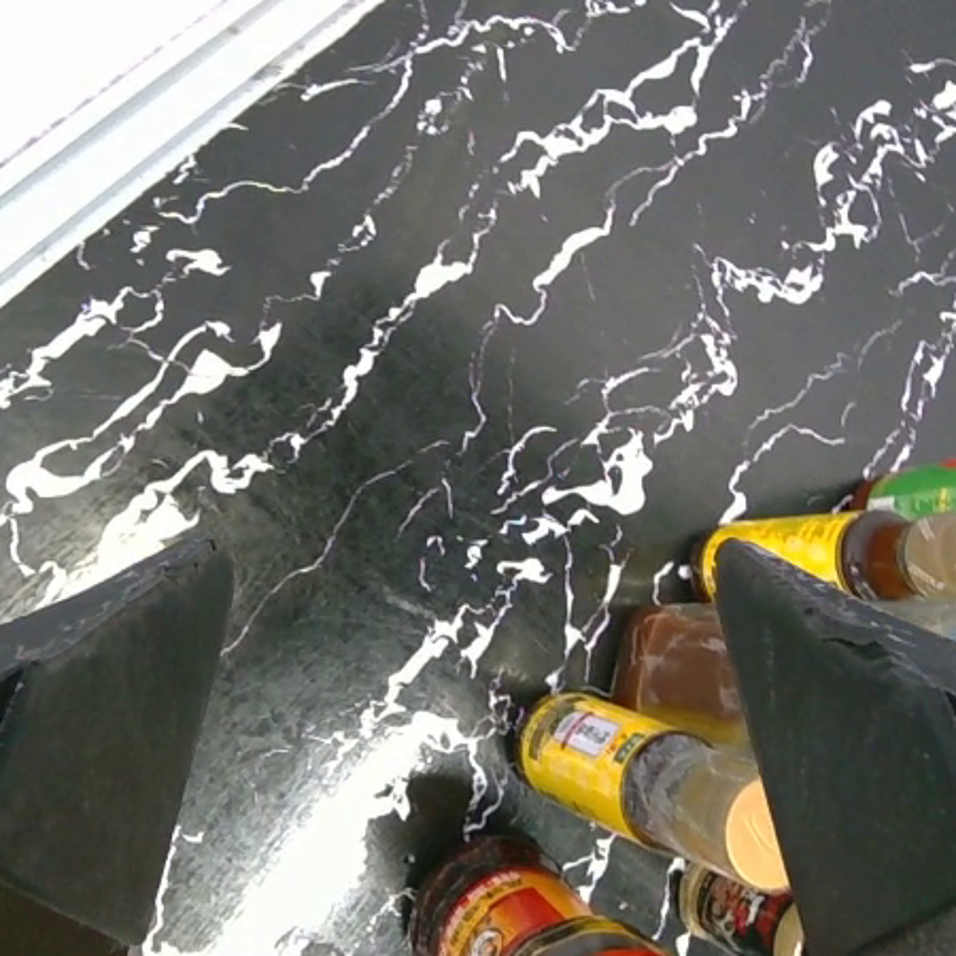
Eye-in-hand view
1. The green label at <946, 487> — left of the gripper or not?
No
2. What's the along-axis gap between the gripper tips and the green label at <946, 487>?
That'd be 13.9 centimeters.
